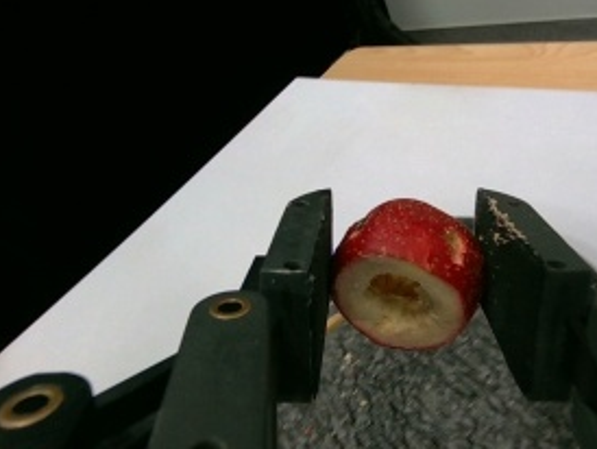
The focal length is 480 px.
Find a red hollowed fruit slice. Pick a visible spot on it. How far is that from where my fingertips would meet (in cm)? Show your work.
Where the fingertips would meet: pixel (404, 214), depth ≈ 11.2 cm
Red hollowed fruit slice: pixel (408, 258), depth ≈ 8.4 cm
Ahead = object depth - fingertip depth = 8.4 - 11.2 = -2.8 cm
Right of the fingertips ≈ -0.2 cm
Down from the fingertips ≈ 0.6 cm
Straight-line distance = sqrt(ahead^2 + right^2 + down^2) = sqrt((-2.8)^2 + (-0.2)^2 + 0.6^2) = 2.9 cm
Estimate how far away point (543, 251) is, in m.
0.075
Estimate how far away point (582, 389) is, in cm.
6.8
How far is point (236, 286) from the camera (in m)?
0.372
